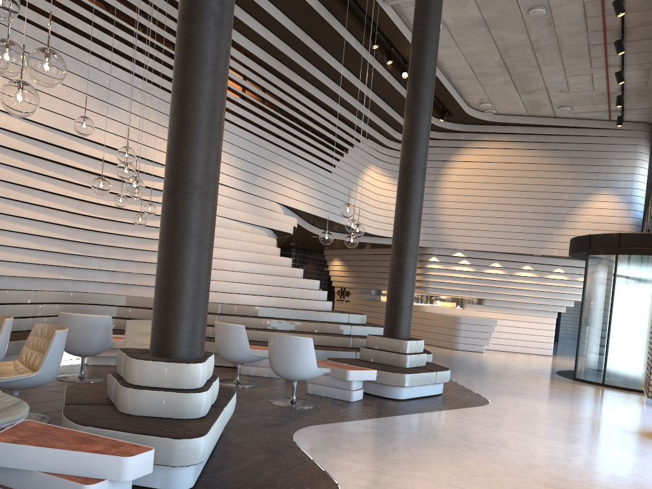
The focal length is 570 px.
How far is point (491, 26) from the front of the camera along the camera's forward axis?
1047 centimetres

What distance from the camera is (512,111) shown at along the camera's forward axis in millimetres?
14719

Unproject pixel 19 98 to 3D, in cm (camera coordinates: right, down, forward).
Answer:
(-141, -67, 268)

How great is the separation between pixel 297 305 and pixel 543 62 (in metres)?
6.95

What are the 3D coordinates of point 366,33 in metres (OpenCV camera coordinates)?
(0.75, -3.82, 10.89)

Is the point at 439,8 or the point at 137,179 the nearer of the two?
the point at 137,179

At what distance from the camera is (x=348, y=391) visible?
6501 millimetres

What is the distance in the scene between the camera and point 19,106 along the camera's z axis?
8.85ft

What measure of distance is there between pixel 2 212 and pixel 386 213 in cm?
1057

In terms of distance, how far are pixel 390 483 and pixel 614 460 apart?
2.45 meters

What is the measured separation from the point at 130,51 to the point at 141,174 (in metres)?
1.61

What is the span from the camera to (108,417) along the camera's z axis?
3407mm

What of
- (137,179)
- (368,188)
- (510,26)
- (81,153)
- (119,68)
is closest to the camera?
(137,179)

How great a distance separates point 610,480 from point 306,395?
3.42 meters

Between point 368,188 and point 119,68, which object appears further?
point 368,188

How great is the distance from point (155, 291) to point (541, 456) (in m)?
3.52

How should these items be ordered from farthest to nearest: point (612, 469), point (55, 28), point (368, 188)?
point (368, 188) → point (55, 28) → point (612, 469)

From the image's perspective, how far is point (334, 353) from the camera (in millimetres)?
8521

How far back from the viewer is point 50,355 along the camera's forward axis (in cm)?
434

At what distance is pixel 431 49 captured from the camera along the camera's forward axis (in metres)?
7.96

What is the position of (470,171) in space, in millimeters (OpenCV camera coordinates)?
(3842, -1912, 15511)

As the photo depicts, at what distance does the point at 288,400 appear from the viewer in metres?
6.12

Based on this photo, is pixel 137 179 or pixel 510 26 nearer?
pixel 137 179
